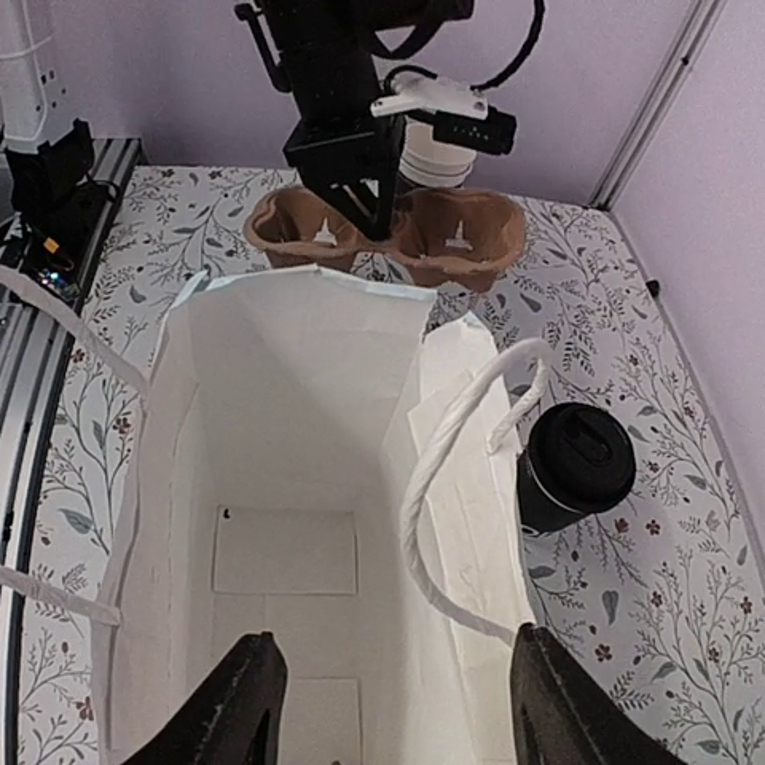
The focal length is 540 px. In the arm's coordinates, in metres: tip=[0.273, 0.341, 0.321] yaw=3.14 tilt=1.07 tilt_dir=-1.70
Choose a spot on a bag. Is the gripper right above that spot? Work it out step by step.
Bag: pixel (322, 478)
Going straight down, the gripper lands at: (301, 697)
Error right in the picture ≈ 0.007 m
Error up in the picture ≈ 0.150 m
Picture right, in the arm's axes = (cos(yaw), sin(yaw)) = (cos(3.14), sin(3.14)) = (-1.000, 0.002)
Picture up, in the arm's axes = (-sin(yaw), cos(yaw)) = (-0.002, -1.000)
Move = error right × picture right + error up × picture up = 0.007 × (-1.000, 0.002) + 0.150 × (-0.002, -1.000) = (-0.007, -0.150) m
Target = tip + move = (0.273, 0.341) + (-0.007, -0.150) = (0.266, 0.191) m
Length of the move = √((-0.007)² + (-0.150)²) = 0.150 m
Lined up (within 0.02 m)? 0.150 ≥ 0.02, so no
